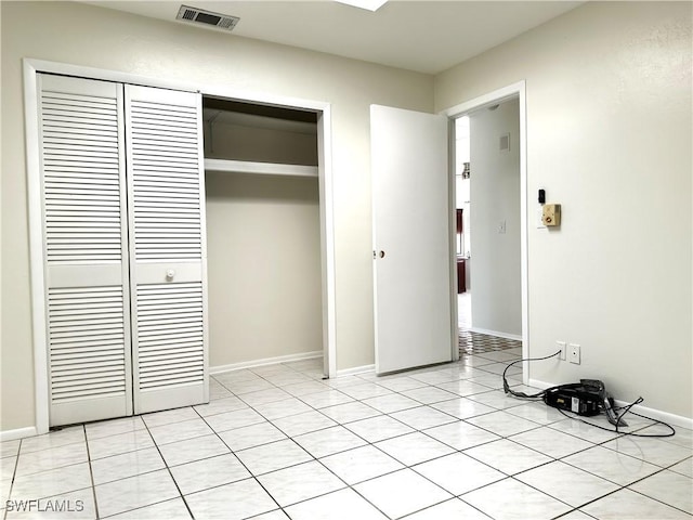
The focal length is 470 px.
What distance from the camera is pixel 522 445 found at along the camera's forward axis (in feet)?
7.95

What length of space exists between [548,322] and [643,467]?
1304 mm

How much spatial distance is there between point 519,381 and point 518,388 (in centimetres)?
17

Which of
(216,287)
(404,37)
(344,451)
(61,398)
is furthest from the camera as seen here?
(216,287)

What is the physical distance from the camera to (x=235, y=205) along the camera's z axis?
423cm

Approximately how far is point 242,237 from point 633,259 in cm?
305

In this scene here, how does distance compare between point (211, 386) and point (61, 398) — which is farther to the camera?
point (211, 386)

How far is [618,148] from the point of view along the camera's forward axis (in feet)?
9.40

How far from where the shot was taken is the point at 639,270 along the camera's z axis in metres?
2.78

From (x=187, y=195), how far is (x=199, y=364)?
45.8 inches

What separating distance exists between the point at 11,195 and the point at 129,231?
648 millimetres

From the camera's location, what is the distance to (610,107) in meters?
2.91

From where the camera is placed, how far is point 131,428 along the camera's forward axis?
9.27ft

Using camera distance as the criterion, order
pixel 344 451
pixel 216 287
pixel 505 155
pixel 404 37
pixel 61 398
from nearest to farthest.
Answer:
pixel 344 451, pixel 61 398, pixel 404 37, pixel 216 287, pixel 505 155

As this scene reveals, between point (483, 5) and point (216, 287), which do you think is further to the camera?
point (216, 287)

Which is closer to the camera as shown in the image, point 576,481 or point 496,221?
point 576,481

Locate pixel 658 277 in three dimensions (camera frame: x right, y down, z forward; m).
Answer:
(1.78, 0.10, 2.68)

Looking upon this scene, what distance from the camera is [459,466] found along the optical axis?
2217 mm

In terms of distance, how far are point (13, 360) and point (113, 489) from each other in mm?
1173

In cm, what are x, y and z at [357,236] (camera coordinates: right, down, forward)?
(10, -20, 395)

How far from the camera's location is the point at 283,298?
176 inches

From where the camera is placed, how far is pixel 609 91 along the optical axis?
292 centimetres

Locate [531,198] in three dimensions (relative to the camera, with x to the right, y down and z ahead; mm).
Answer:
(1349, -447, 3434)
